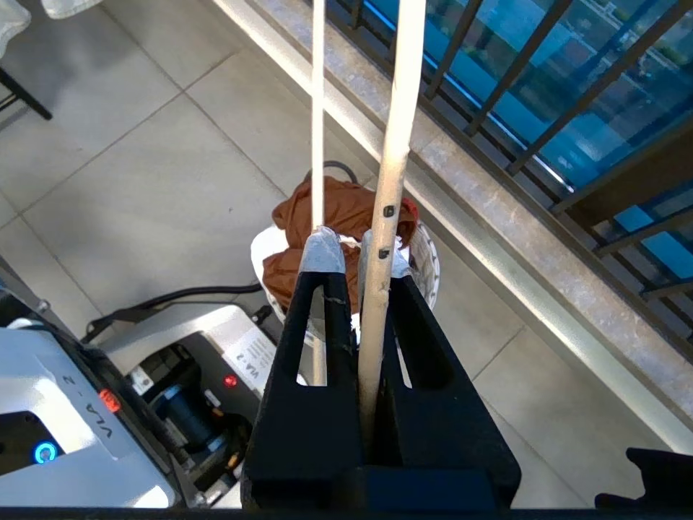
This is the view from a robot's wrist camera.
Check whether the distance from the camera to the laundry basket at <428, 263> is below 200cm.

yes

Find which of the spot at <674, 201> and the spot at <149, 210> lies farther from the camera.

The spot at <149, 210> is the more distant one.

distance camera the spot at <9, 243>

Maybe 124.7cm.

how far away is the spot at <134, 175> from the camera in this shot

About 132.8cm.

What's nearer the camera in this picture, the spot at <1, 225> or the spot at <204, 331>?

The nearer one is the spot at <204, 331>.

